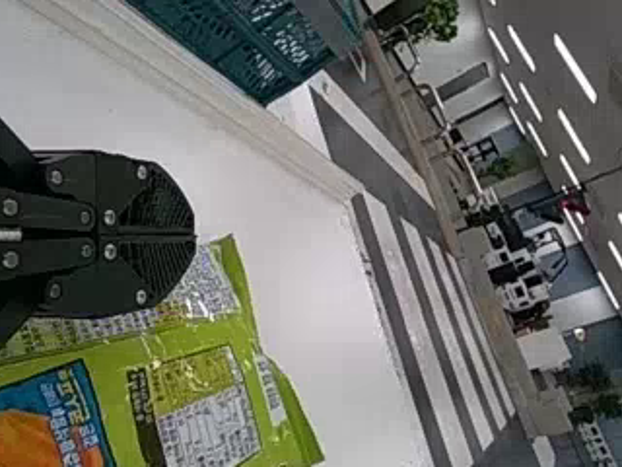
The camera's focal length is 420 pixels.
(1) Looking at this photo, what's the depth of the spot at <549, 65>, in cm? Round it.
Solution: Around 747cm
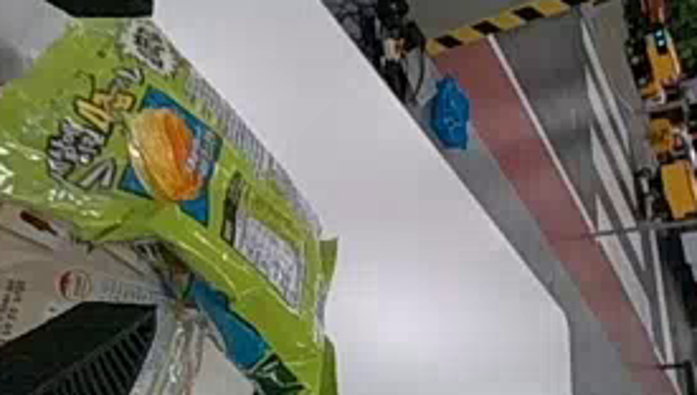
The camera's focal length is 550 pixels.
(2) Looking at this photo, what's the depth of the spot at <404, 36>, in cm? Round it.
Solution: Around 230cm
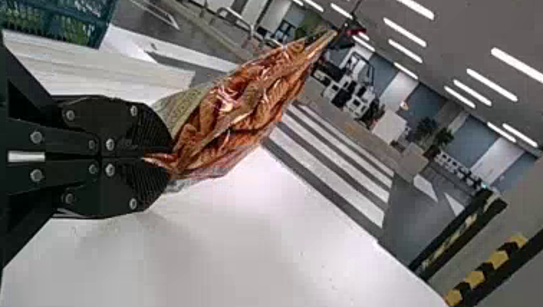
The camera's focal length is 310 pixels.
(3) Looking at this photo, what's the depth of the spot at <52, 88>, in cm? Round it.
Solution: Around 42cm
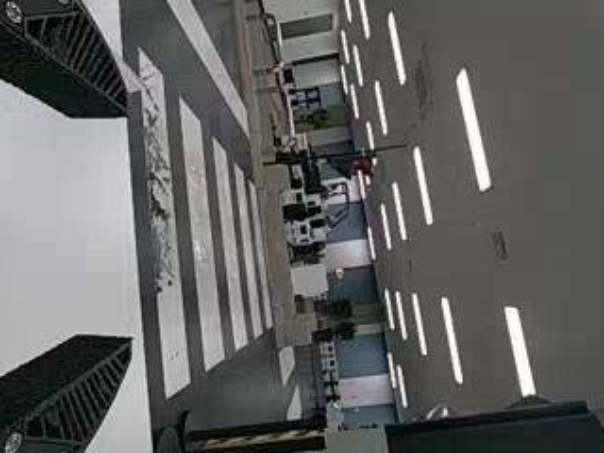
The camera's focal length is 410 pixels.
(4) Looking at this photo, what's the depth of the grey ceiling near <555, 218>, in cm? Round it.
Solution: Around 303cm
